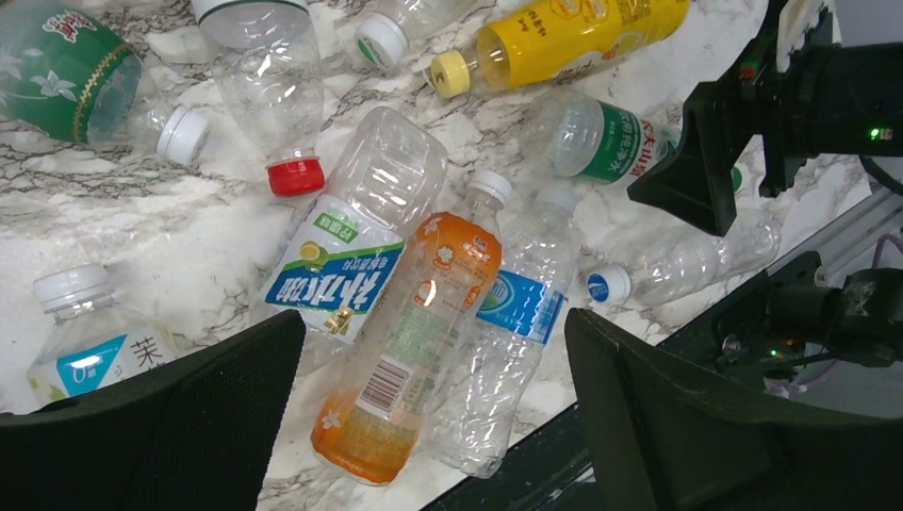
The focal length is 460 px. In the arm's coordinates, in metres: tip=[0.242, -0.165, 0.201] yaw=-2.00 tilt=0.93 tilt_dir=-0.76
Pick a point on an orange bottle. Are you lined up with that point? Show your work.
Orange bottle: pixel (371, 417)
Spot straight below the gripper: (349, 290)
Error right in the image ≈ 0.013 m
Error up in the image ≈ -0.077 m
Image right, in the arm's axes = (cos(yaw), sin(yaw)) = (cos(-2.00), sin(-2.00)) = (-0.416, -0.909)
Image up, in the arm's axes = (-sin(yaw), cos(yaw)) = (0.909, -0.416)
Move = error right × image right + error up × image up = 0.013 × (-0.416, -0.909) + (-0.077) × (0.909, -0.416) = (-0.075, 0.020) m
New position = tip + move = (0.242, -0.165) + (-0.075, 0.020) = (0.167, -0.145) m
Distance to move = √((-0.075)² + 0.020²) = 0.078 m
Lined up (within 0.02 m)? 0.078 ≥ 0.02, so no
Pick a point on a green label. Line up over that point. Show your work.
Green label: pixel (64, 55)
Spot straight below the gripper: (349, 290)
Error right in the image ≈ -0.132 m
Error up in the image ≈ 0.112 m
Image right, in the arm's axes = (cos(yaw), sin(yaw)) = (cos(-2.00), sin(-2.00)) = (-0.416, -0.909)
Image up, in the arm's axes = (-sin(yaw), cos(yaw)) = (0.909, -0.416)
Move = error right × image right + error up × image up = -0.132 × (-0.416, -0.909) + 0.112 × (0.909, -0.416) = (0.157, 0.073) m
New position = tip + move = (0.242, -0.165) + (0.157, 0.073) = (0.399, -0.092) m
Distance to move = √(0.157² + 0.073²) = 0.173 m
Lined up to begin with (within 0.02 m)? 0.173 ≥ 0.02, so no
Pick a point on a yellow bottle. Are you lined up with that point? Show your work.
Yellow bottle: pixel (556, 37)
Spot straight below the gripper: (349, 290)
Error right in the image ≈ 0.149 m
Error up in the image ≈ 0.178 m
Image right, in the arm's axes = (cos(yaw), sin(yaw)) = (cos(-2.00), sin(-2.00)) = (-0.416, -0.909)
Image up, in the arm's axes = (-sin(yaw), cos(yaw)) = (0.909, -0.416)
Move = error right × image right + error up × image up = 0.149 × (-0.416, -0.909) + 0.178 × (0.909, -0.416) = (0.100, -0.209) m
New position = tip + move = (0.242, -0.165) + (0.100, -0.209) = (0.342, -0.374) m
Distance to move = √(0.100² + (-0.209)²) = 0.232 m
Lined up (within 0.02 m)? 0.232 ≥ 0.02, so no
